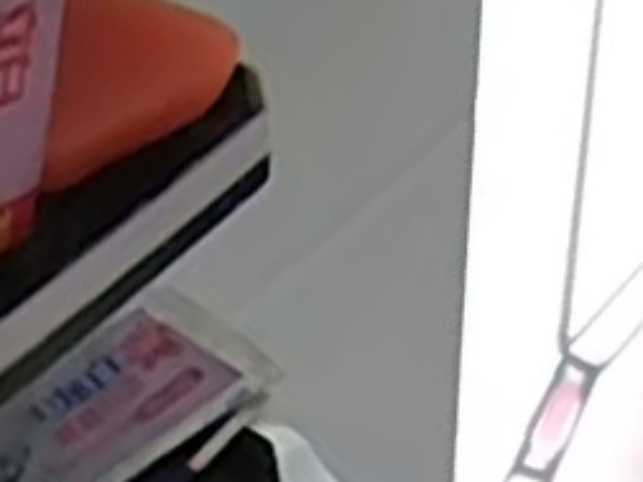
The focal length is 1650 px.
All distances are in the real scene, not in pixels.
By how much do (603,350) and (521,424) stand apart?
38.0 cm

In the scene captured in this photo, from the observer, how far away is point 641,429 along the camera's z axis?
5.843ft

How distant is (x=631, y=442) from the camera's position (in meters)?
1.792

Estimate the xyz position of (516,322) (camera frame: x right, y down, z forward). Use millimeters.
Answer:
(157, 65, 1342)

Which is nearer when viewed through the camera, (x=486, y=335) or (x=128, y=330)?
(x=128, y=330)

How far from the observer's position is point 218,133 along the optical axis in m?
0.388

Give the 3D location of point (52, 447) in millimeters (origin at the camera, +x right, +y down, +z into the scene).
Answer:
(-76, 58, 466)

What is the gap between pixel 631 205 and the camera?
163.1 cm

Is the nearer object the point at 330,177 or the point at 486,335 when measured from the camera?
the point at 330,177

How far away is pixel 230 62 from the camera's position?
15.62 inches

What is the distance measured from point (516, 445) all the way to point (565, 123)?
29.1 cm

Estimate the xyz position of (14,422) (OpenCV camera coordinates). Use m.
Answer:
(-0.089, 0.052, 0.481)

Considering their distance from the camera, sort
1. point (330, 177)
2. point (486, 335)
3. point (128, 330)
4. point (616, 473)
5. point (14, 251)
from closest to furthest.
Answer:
point (14, 251), point (128, 330), point (330, 177), point (486, 335), point (616, 473)

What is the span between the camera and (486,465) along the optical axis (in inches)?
54.39

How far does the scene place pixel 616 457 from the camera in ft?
5.907

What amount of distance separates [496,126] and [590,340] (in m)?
0.514

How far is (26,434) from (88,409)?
0.061ft

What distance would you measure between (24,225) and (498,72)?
0.910 m

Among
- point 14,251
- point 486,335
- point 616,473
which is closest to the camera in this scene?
point 14,251

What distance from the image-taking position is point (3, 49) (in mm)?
317

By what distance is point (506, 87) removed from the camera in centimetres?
124.0

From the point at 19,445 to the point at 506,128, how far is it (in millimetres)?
846

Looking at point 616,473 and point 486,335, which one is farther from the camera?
point 616,473
